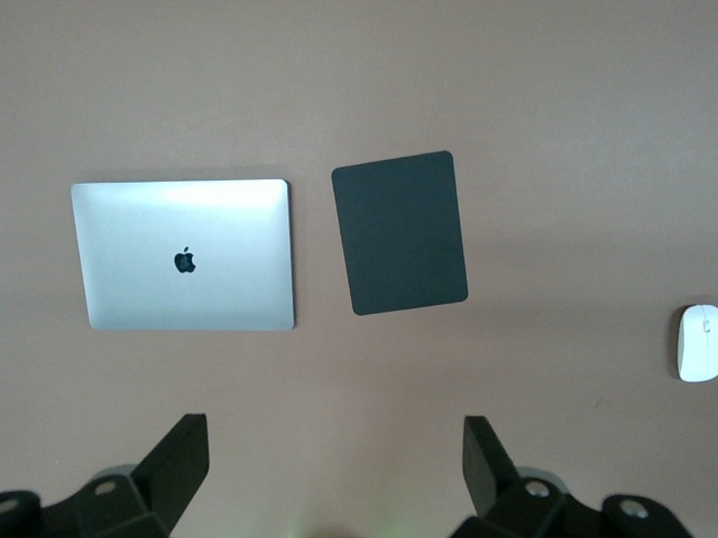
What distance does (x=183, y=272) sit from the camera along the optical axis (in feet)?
2.006

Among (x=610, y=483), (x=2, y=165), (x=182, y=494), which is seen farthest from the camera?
(x=610, y=483)

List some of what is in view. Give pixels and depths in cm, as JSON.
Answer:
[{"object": "mouse", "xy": [698, 344], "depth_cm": 59.2}]

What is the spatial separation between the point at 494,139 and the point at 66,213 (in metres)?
0.599

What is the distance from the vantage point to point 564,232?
59.0 cm

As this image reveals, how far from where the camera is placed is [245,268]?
60.6 cm

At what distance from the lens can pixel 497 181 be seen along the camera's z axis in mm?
580

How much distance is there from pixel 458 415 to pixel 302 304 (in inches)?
11.17

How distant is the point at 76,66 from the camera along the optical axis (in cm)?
57.2

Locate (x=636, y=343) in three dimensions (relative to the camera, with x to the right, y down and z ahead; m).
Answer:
(0.391, 0.100, 0.616)

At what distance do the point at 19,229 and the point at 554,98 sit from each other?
759 millimetres

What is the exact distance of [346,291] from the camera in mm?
615

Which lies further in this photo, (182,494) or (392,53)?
(392,53)

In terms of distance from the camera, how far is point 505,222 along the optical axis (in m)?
0.590

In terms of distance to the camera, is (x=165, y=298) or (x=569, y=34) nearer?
(x=569, y=34)

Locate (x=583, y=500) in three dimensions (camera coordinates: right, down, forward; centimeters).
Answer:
(34.1, 35.0, 66.4)

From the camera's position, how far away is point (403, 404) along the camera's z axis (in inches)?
25.39

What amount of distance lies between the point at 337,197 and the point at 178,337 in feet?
1.021
